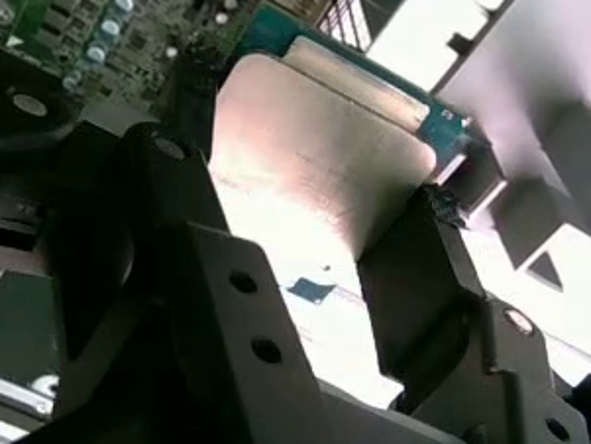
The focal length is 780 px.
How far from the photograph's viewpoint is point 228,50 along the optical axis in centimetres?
35.7

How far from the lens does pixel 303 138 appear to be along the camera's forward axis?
0.466 ft

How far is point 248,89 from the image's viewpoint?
13.5 centimetres

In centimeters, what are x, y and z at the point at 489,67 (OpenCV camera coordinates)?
(9.5, -7.5, 38.6)

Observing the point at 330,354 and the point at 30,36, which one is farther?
the point at 330,354

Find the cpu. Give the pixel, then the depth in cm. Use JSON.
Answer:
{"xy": [319, 164], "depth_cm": 14.6}

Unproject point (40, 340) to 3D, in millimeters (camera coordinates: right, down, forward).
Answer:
(-99, 46, 297)

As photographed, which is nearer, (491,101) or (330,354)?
(491,101)

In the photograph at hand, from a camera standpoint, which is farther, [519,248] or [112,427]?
[519,248]

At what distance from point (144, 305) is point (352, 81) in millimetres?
65

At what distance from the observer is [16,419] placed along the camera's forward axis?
279mm

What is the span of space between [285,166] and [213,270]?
6.5 cm

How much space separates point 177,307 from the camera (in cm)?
8.2

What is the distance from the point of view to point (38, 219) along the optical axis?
0.334ft

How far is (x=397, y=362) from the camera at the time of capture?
0.442 ft

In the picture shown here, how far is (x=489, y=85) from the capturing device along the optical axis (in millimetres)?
392

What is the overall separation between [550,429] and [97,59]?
11.79 inches

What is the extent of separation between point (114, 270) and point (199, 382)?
0.032m
